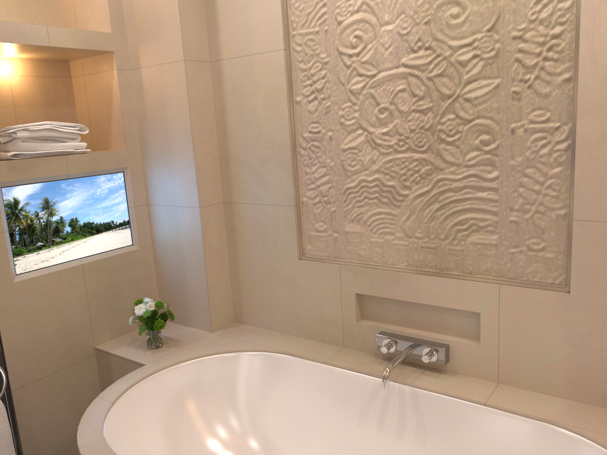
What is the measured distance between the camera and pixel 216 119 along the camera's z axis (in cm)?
241

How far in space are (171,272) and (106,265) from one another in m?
0.30

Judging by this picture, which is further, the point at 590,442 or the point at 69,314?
the point at 69,314

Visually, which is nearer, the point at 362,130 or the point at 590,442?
the point at 590,442

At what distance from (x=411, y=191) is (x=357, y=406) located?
0.84 metres

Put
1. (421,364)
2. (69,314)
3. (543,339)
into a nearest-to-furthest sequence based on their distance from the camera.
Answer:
(543,339) < (421,364) < (69,314)

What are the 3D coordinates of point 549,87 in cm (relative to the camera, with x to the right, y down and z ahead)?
(75, -43, 160)

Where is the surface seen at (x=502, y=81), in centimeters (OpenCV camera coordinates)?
(64, -47, 168)

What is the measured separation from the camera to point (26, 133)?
210 cm

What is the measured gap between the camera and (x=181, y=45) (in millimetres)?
2243

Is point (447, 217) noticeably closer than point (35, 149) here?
Yes

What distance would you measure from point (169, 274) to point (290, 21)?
51.8 inches

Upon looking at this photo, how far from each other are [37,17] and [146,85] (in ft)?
2.05

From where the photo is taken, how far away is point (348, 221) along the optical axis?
2127 millimetres

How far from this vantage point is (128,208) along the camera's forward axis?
8.28ft

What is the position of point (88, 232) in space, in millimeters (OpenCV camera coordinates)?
(-967, 23, 2367)

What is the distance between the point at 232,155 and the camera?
2.39 m

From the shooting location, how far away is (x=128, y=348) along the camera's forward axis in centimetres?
237

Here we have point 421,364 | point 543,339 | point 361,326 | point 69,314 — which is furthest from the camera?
point 69,314

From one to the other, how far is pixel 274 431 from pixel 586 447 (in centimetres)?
117

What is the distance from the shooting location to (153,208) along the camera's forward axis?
8.42 feet

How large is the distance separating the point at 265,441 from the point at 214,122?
141cm

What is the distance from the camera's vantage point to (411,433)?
6.09 feet
